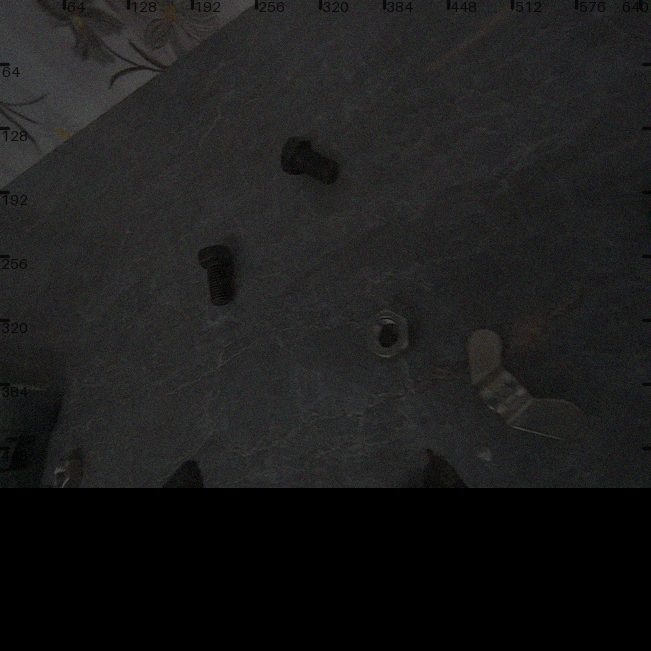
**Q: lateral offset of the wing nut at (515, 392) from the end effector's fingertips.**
Best guess: 9 centimeters right.

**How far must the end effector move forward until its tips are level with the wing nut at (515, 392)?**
Approximately 5 centimeters.

